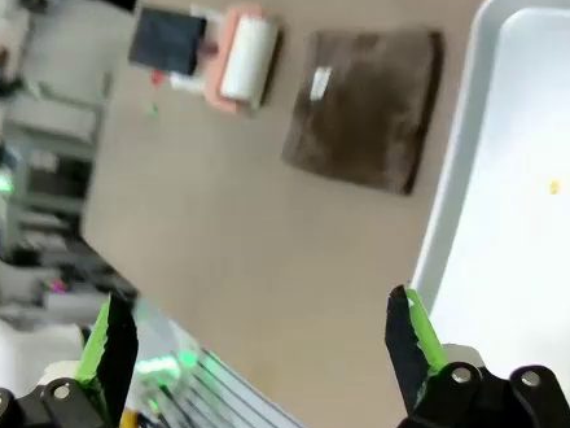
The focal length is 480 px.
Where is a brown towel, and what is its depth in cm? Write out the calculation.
Position in the image: (368, 88)
Edge pixels: (345, 180), (382, 34)
Apparent size = sqrt((382 - 345)**2 + (180 - 34)**2) = 151 px
Real size ~ 15.4 cm
Depth = focal length * real size / apparent size = 480 * 15.4 / 151 = 49.0 cm
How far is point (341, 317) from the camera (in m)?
0.451
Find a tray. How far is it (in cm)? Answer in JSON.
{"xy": [535, 266], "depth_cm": 31.4}
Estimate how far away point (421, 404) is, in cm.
8.2
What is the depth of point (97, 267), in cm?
228.1
